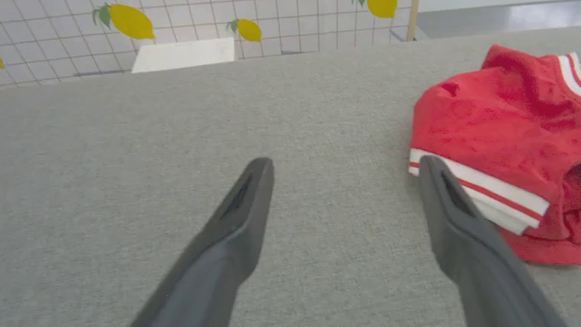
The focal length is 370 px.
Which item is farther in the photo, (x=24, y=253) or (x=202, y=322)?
(x=24, y=253)

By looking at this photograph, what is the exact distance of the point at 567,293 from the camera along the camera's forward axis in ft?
0.670

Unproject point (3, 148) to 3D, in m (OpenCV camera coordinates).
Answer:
(-0.250, -0.014, 0.340)

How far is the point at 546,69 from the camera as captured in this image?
23.7 centimetres

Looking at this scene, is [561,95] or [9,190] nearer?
[561,95]

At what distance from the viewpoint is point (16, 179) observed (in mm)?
310

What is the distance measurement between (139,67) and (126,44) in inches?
3.87

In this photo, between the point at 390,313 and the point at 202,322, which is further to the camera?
the point at 390,313

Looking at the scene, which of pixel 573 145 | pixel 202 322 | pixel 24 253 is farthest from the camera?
pixel 24 253

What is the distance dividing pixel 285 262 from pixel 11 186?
0.752ft

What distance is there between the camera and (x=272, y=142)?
1.011 feet

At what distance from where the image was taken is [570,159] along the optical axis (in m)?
0.186

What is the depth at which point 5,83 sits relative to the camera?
0.922 m

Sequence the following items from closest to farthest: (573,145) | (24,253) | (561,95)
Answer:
(573,145)
(561,95)
(24,253)

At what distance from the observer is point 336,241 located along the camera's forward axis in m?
0.239

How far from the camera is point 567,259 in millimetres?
208

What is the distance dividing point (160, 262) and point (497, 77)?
0.271 meters

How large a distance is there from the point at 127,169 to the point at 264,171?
0.233 metres

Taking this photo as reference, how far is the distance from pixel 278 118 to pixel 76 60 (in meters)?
0.785

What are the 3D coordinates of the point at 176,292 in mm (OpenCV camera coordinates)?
(-20, 23, 70)

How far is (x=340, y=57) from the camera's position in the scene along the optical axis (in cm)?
41.6

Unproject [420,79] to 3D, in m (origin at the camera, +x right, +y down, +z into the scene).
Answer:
(0.134, -0.087, 0.361)

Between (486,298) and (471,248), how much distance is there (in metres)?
0.012
